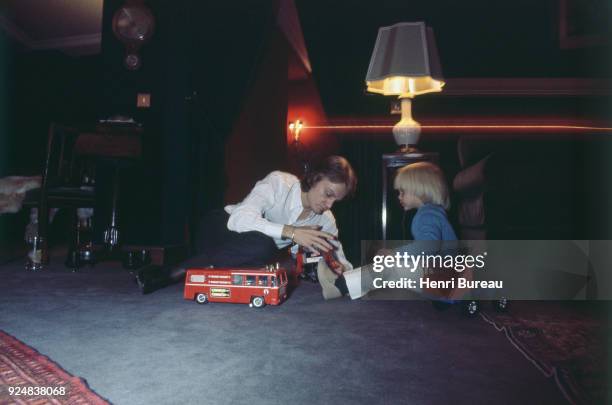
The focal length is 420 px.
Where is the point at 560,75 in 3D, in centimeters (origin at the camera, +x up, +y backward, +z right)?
(147, -493, 296)

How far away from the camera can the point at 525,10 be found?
4727 mm

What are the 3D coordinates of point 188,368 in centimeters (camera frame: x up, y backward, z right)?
(-40, -102, -28)

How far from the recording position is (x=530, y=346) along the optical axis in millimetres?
1238

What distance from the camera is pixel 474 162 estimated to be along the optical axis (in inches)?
75.7

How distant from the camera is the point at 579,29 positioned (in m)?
3.99

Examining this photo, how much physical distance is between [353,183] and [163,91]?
1799 millimetres

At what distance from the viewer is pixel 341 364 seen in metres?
1.08

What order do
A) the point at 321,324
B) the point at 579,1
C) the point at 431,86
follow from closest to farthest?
the point at 321,324 → the point at 431,86 → the point at 579,1

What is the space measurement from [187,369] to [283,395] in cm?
27

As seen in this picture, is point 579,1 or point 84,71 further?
point 84,71

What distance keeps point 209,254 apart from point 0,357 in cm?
110

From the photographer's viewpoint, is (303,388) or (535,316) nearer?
(303,388)

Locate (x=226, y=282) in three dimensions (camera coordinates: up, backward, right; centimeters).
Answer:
(-33, -173, -32)

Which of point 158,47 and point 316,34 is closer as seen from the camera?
point 158,47

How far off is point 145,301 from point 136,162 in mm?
1417

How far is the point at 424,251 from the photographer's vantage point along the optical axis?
1.75 meters

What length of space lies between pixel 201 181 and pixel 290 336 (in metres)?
2.05

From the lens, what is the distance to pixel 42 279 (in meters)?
2.20

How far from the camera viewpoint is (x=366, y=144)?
3967 mm

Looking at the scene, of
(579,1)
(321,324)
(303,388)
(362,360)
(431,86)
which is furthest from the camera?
(579,1)

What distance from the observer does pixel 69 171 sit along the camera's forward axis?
2.75m

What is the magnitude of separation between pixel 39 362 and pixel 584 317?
1.76 m
